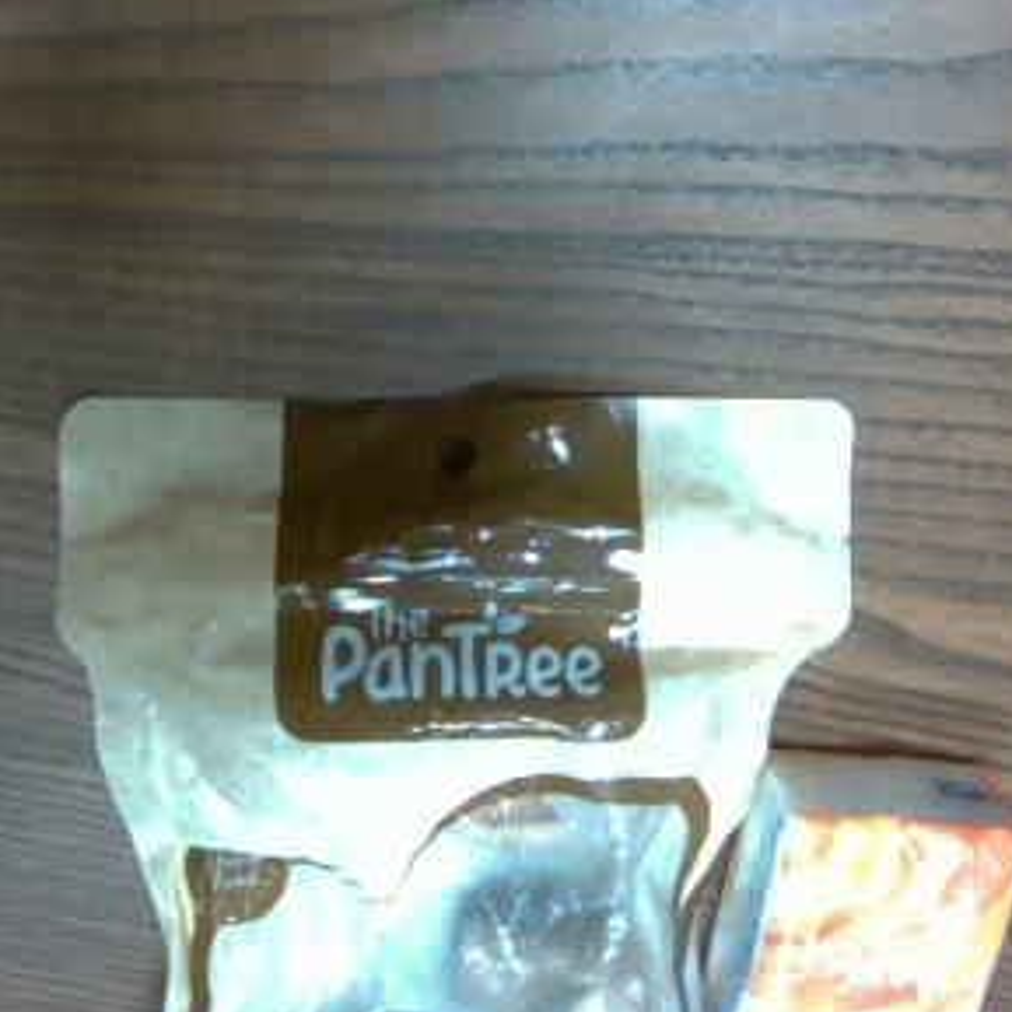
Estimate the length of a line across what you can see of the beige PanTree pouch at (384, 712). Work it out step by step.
Actual span ~ 13.4 cm
Edges: (96, 712), (772, 712)
Span in the image = 772 - 96 = 676 px
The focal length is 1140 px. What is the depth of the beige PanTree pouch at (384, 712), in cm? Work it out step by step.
Distance = focal length * actual span / span in the image = 1140 * 13.4 / 676 = 22.6 cm
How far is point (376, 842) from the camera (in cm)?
22.7
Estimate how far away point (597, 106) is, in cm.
20.6
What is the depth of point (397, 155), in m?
0.21
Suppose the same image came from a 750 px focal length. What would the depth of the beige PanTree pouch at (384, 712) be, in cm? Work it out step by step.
Distance = focal length * actual span / span in the image = 750 * 13.4 / 676 = 14.9 cm
